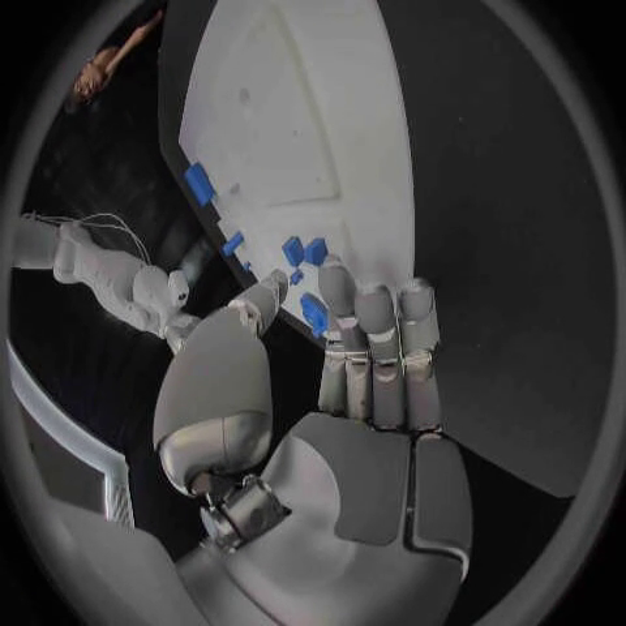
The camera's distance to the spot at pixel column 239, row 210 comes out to 0.240 m.
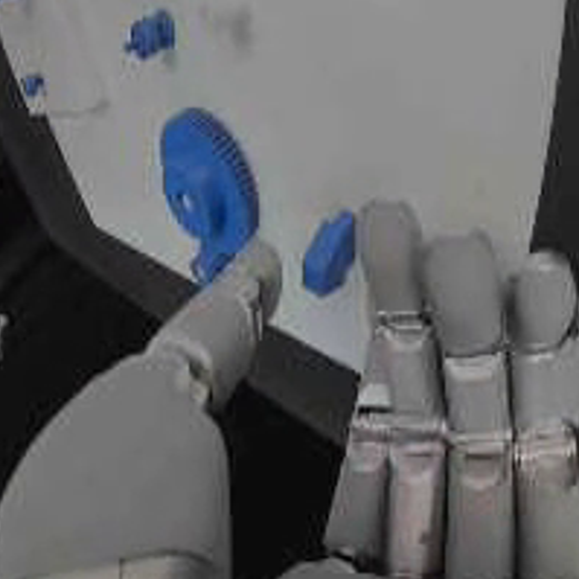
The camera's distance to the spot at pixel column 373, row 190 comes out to 0.133 m.
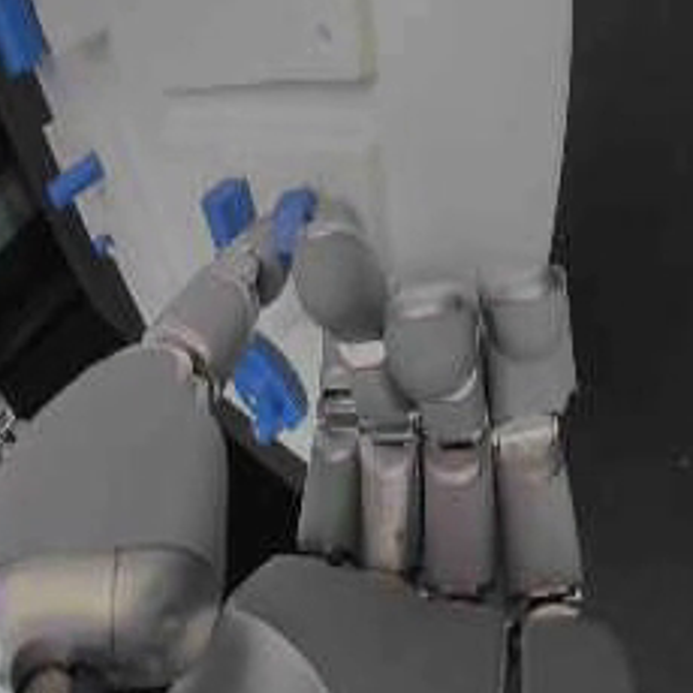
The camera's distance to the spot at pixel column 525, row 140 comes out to 0.088 m.
